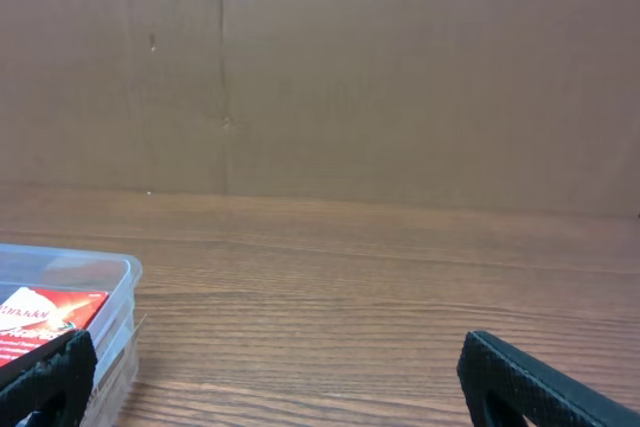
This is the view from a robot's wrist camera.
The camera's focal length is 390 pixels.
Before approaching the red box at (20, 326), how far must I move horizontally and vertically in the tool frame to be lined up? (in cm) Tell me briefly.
Go 16.4 centimetres left and 10.0 centimetres down.
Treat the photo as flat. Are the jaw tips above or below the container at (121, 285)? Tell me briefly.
In the photo, the jaw tips are below the container at (121, 285).
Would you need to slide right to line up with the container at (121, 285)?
no
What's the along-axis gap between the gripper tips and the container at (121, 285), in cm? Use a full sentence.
Depth-wise, along the approach, the container at (121, 285) lies in front of the fingers by 13.7 centimetres.
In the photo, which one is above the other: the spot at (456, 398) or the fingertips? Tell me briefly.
In the photo, the fingertips are above the spot at (456, 398).
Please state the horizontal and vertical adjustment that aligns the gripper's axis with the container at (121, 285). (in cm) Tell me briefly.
It's 9.9 centimetres left and 7.7 centimetres down.
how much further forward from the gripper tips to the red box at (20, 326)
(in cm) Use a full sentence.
The approach-axis offset between the TCP and the red box at (20, 326) is 12.1 centimetres.
